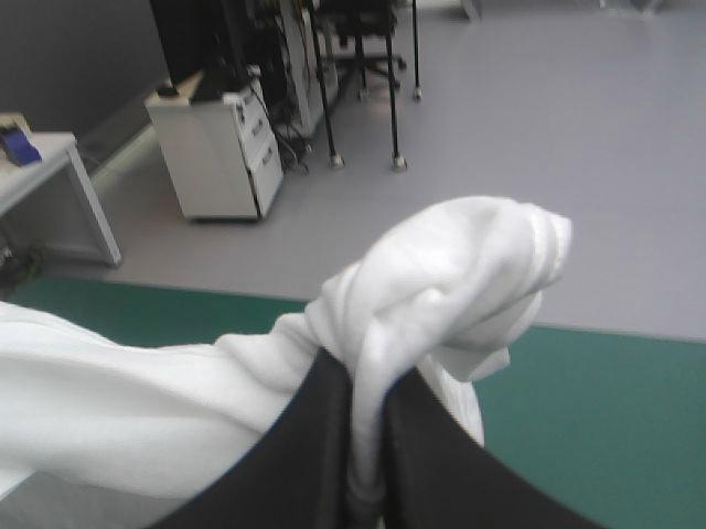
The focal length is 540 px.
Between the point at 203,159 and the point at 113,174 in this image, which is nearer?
the point at 203,159

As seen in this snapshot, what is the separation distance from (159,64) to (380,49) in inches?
53.96

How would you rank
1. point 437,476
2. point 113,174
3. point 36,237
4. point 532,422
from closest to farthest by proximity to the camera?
point 437,476, point 532,422, point 36,237, point 113,174

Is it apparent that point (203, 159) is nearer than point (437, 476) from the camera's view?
No

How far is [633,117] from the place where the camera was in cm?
276.4

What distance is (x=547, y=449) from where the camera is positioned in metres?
0.678

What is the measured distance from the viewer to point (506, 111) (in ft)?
9.713

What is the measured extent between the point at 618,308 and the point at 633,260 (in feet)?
0.848

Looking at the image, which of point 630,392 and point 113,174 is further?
point 113,174

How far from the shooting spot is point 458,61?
364.7 cm

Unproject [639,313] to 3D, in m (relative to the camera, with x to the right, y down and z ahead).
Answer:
(0.890, 0.231, 1.703)

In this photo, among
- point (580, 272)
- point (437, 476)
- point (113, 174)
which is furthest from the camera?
point (113, 174)

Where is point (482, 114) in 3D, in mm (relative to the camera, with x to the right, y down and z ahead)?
(710, -679, 2967)

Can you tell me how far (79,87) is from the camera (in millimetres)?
2639

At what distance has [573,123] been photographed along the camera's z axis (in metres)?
2.769

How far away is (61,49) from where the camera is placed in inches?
98.23

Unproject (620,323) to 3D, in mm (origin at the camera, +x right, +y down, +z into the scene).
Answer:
(819, 258, 1676)

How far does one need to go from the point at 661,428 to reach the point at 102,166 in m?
2.774

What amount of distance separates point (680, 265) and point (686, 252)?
75 millimetres

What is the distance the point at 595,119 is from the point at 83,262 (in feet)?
8.163

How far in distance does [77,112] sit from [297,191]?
112.9 centimetres

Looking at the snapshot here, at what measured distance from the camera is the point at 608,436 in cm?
68.4

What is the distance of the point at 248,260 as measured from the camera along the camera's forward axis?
2.158 metres
